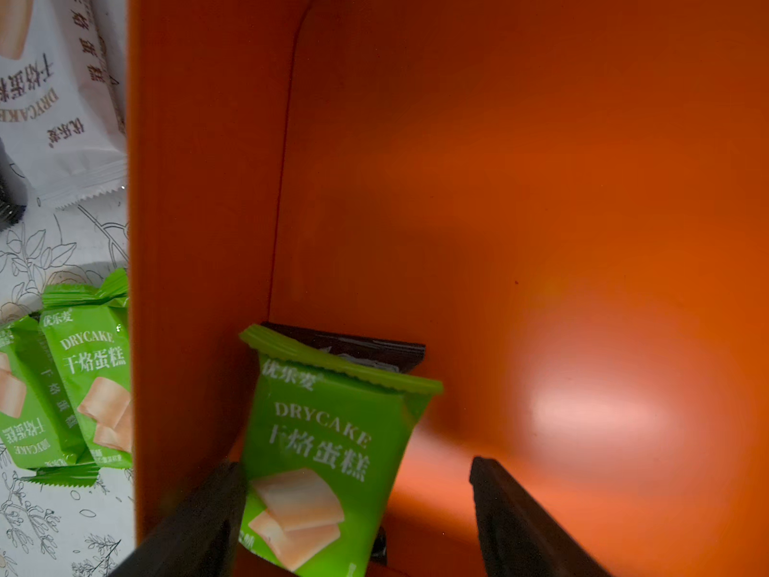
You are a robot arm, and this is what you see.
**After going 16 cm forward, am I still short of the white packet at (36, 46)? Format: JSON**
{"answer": false}

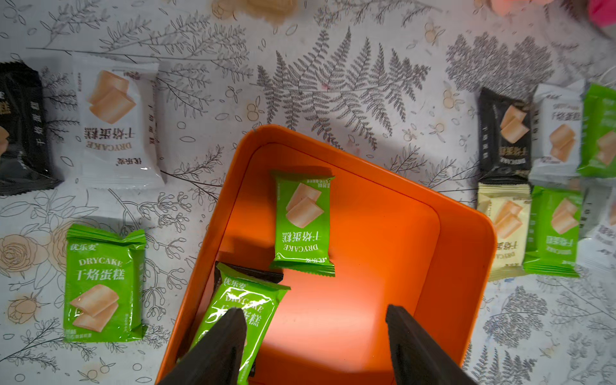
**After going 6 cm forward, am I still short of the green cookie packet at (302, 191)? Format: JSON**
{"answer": true}

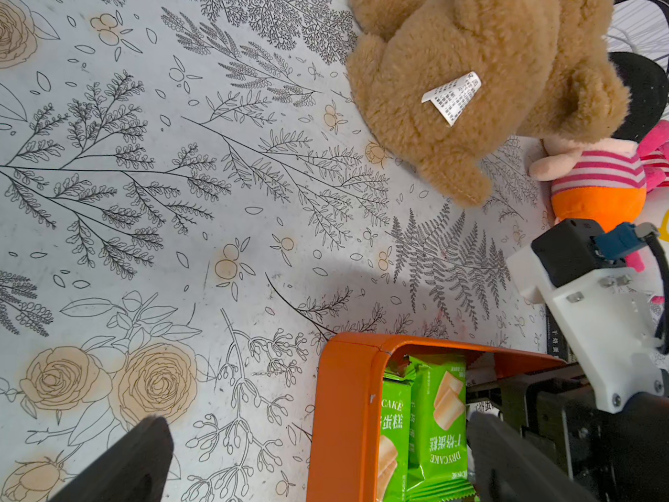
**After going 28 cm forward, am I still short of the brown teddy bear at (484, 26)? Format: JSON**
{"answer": false}

